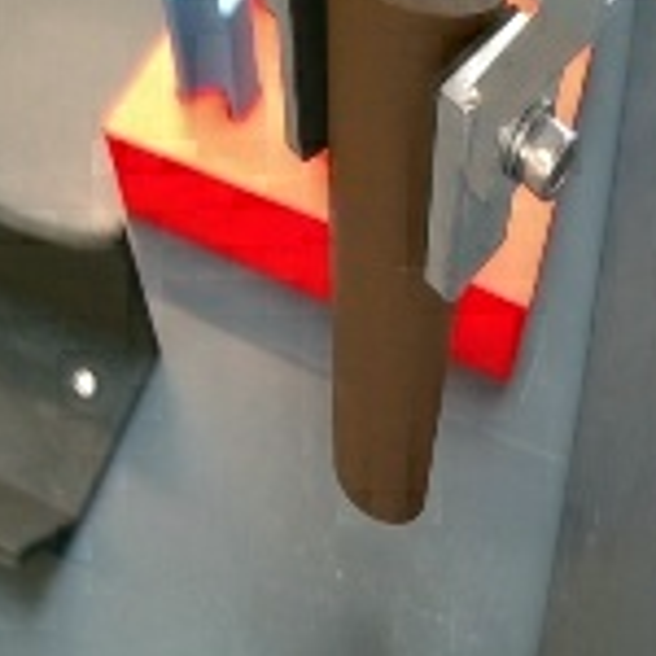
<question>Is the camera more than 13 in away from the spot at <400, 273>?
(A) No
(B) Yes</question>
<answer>(A) No</answer>
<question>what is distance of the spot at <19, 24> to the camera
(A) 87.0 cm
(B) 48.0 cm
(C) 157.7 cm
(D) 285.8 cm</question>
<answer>(B) 48.0 cm</answer>
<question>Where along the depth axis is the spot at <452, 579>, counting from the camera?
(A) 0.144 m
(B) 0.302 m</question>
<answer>(B) 0.302 m</answer>
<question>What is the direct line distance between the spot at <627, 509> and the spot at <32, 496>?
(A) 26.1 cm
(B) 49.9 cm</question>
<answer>(A) 26.1 cm</answer>
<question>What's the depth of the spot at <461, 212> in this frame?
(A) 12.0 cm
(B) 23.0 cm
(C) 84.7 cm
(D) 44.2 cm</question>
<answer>(A) 12.0 cm</answer>
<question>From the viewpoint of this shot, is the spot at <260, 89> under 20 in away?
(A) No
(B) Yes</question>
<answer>(B) Yes</answer>
